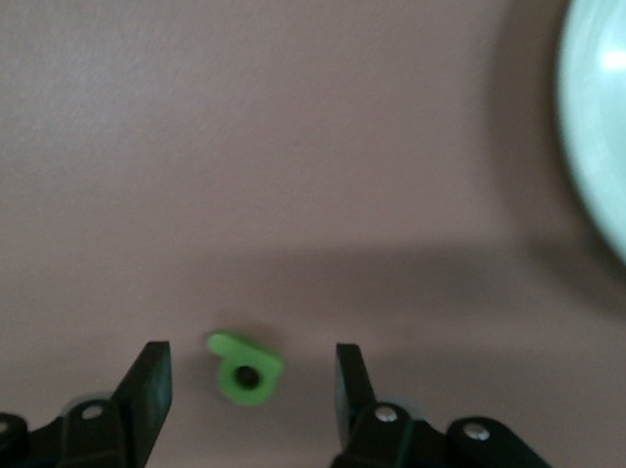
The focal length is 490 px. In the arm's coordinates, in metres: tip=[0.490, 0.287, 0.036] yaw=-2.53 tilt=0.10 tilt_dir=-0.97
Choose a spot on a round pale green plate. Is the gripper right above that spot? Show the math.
Round pale green plate: pixel (624, 67)
Going straight down, the gripper lands at: (261, 330)
Offset right in the picture ≈ 0.148 m
Offset up in the picture ≈ 0.107 m
Picture right, in the arm's axes = (cos(yaw), sin(yaw)) = (cos(-2.53), sin(-2.53)) = (-0.819, -0.574)
Picture up, in the arm's axes = (-sin(yaw), cos(yaw)) = (0.574, -0.819)
Move = offset right * picture right + offset up * picture up = 0.148 * (-0.819, -0.574) + 0.107 * (0.574, -0.819) = (-0.060, -0.173) m
Target = tip + move = (0.490, 0.287) + (-0.060, -0.173) = (0.430, 0.114) m
Length of the move = sqrt((-0.060)^2 + (-0.173)^2) = 0.183 m
Lined up (within 0.02 m)? 0.183 >= 0.02, so no
